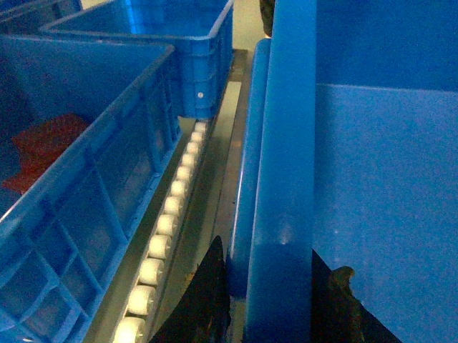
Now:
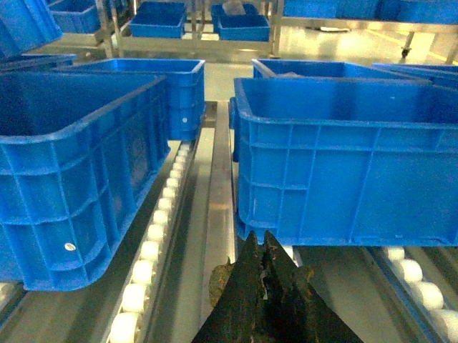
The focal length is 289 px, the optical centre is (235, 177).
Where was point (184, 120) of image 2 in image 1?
[200, 95]
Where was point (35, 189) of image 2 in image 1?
out of view
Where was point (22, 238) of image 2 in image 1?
out of view
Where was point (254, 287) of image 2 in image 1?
on the gripper
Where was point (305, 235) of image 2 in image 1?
hidden
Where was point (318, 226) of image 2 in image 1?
hidden
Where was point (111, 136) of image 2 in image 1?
[78, 190]
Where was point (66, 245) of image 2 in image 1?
[22, 342]
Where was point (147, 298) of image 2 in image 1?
out of view
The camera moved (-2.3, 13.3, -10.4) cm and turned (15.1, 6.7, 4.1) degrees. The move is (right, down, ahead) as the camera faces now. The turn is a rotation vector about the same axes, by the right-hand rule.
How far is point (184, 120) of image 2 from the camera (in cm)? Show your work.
In image 1: (200, 95)
Lens distortion: small
Without the rotation = (200, 95) rotated by (-15.1, -6.7, -4.1) degrees = (164, 176)
Shift in y = 176 − 120 = 56 px
Pixels from centre = 176 − 177 = -1 px
Depth = (focal length × move down − pixels from centre × move ahead) ÷ shift = (289 × 13.3 − (-1) × (-10.4)) ÷ 56 = (3843.7 − 10.4) ÷ 56 = 3833.3 ÷ 56 = 68.5 cm
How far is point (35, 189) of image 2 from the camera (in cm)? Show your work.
In image 1: out of view, so can't triangulate
Depth by eye ≈ 23.8 cm
